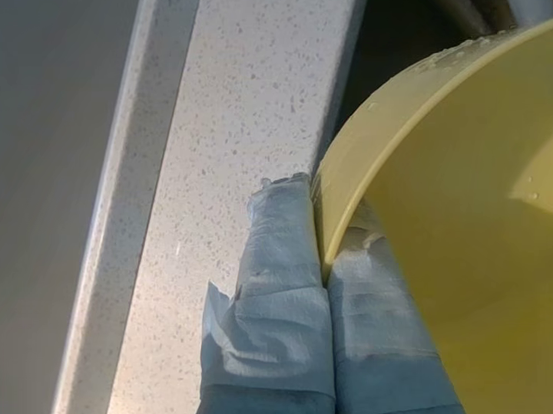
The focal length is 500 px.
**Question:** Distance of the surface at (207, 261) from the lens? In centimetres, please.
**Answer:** 38.0 cm.

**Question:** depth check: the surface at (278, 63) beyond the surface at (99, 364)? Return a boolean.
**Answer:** False

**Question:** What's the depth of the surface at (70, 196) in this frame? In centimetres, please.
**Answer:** 38.2 cm.

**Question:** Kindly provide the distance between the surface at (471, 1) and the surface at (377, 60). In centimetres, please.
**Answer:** 12.2 cm.

